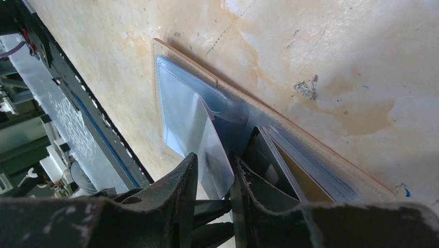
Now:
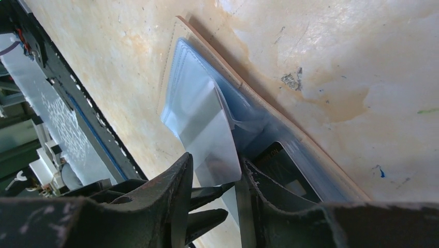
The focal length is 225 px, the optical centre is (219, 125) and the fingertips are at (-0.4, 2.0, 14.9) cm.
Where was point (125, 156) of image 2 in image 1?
[130, 157]
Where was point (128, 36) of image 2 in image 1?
[130, 38]
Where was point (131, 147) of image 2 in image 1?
[137, 149]
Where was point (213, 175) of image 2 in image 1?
[217, 182]
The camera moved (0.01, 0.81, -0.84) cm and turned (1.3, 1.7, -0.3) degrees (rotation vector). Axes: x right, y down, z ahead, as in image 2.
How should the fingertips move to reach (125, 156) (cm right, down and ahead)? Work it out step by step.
Match in image 1: (130, 157)
Lens distortion: small
Corrected for the turn = (130, 157) rotated by (-1.3, -1.7, 0.3) degrees = (122, 162)
Parallax in y = 162 - 156 = 6 px, too small to triangulate
Depth by eye ≈ 33.7 cm
Right of the camera ≈ -14.3 cm
Down from the camera ≈ 4.7 cm
Offset = (right, down, depth) - fingertips = (-14.3, 4.7, 33.7) - (-0.4, 2.0, 14.9) = (-13.9, 2.7, 18.8) cm
Between the fingers? no
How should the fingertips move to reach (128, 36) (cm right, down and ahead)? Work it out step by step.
Match in image 1: (130, 38)
Lens distortion: small
Corrected for the turn = (130, 38) rotated by (-1.3, -1.7, 0.3) degrees = (123, 42)
Parallax in y = 42 - 36 = 6 px, too small to triangulate
Depth by eye ≈ 19.0 cm
Right of the camera = (x - centre x) * depth / focal length = (128 - 219) * 19.0 / 225 = -7.7 cm
Down from the camera = (y - centre y) * depth / focal length = (36 - 125) * 19.0 / 225 = -7.5 cm
Offset = (right, down, depth) - fingertips = (-7.7, -7.5, 19.0) - (-0.4, 2.0, 14.9) = (-7.3, -9.5, 4.1) cm
Between the fingers? no
